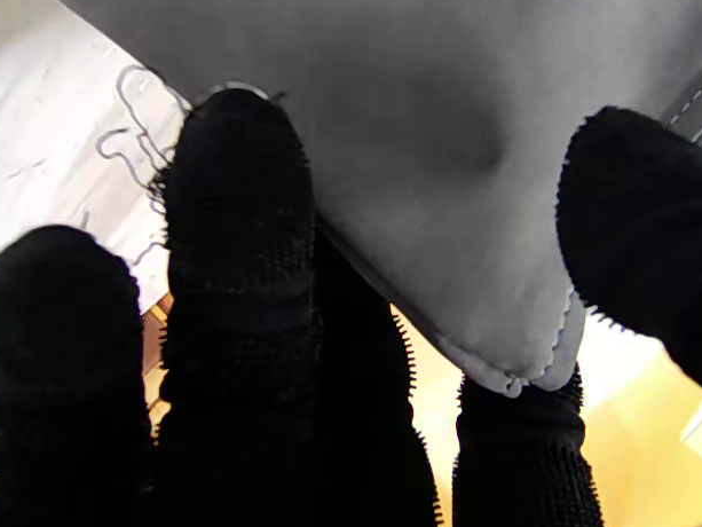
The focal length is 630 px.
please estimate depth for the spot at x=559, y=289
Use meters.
Somewhere near 0.117 m.
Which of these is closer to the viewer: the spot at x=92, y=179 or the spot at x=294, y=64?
The spot at x=294, y=64 is nearer.
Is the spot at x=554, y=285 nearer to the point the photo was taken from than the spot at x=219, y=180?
No
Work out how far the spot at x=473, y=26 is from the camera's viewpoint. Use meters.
I'd say 0.111 m.
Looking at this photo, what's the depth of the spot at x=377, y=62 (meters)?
I'd estimate 0.114 m.
